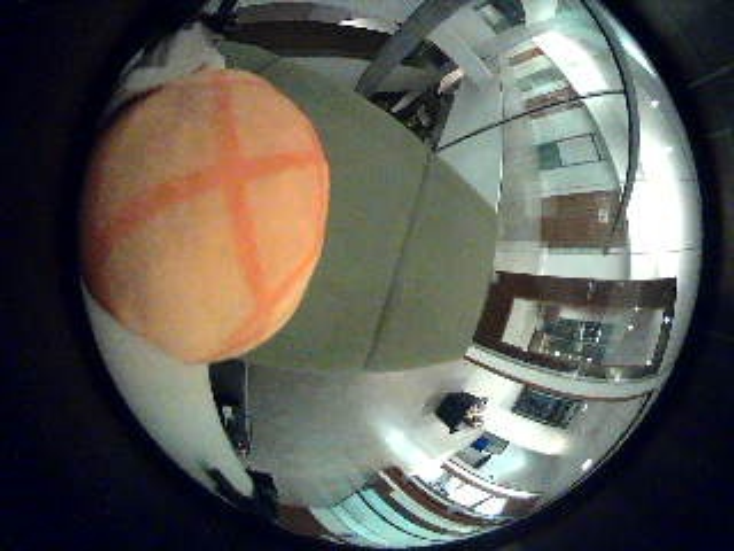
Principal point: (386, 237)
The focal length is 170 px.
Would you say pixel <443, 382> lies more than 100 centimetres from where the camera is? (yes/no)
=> yes
